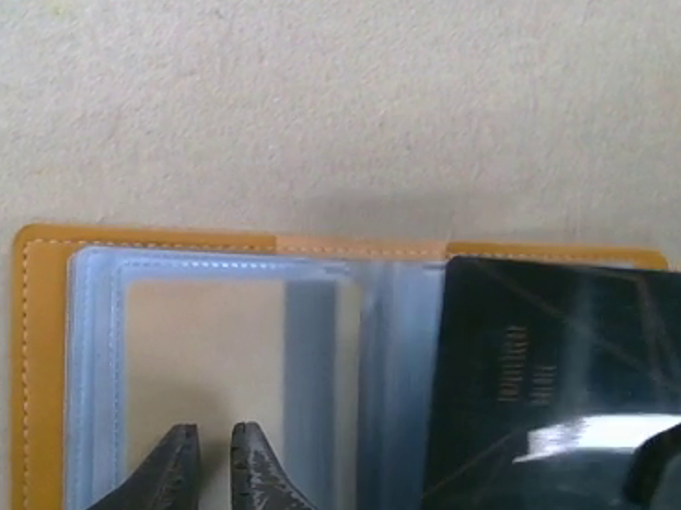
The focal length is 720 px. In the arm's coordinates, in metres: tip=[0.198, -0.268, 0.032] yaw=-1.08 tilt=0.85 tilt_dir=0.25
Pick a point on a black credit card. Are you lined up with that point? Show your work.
Black credit card: at (565, 360)
Spot straight below the gripper: (196, 426)
Gap right in the picture ≈ 0.064 m
Gap up in the picture ≈ 0.017 m
Picture right, in the arm's axes = (cos(yaw), sin(yaw)) = (cos(-1.08), sin(-1.08)) = (0.471, -0.882)
Picture up, in the arm's axes = (-sin(yaw), cos(yaw)) = (0.882, 0.471)
Move = gap right × picture right + gap up × picture up = 0.064 × (0.471, -0.882) + 0.017 × (0.882, 0.471) = (0.045, -0.048) m
Target = tip + move = (0.198, -0.268) + (0.045, -0.048) = (0.243, -0.316) m
Length of the move = √(0.045² + (-0.048)²) = 0.066 m
Lined up (within 0.02 m)? 0.066 ≥ 0.02, so no
